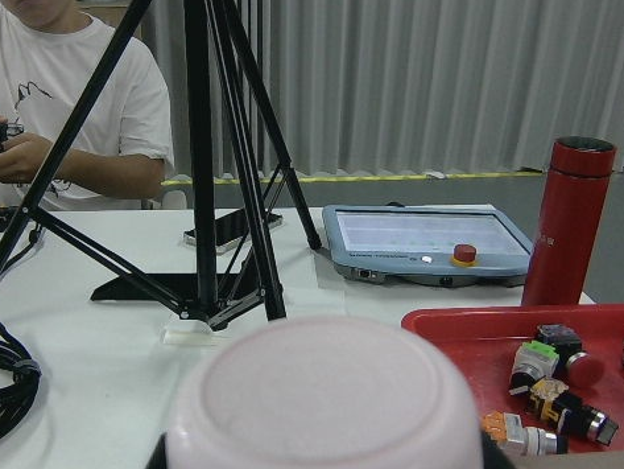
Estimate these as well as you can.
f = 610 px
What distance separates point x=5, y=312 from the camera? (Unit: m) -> 0.741m
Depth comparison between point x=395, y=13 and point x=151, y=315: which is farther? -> point x=395, y=13
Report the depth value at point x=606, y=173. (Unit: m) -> 0.675m
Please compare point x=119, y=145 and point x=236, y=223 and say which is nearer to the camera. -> point x=236, y=223
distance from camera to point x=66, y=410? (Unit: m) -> 0.584m
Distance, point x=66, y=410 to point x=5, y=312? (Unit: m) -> 0.223m
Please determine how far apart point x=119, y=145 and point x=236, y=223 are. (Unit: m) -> 0.556m
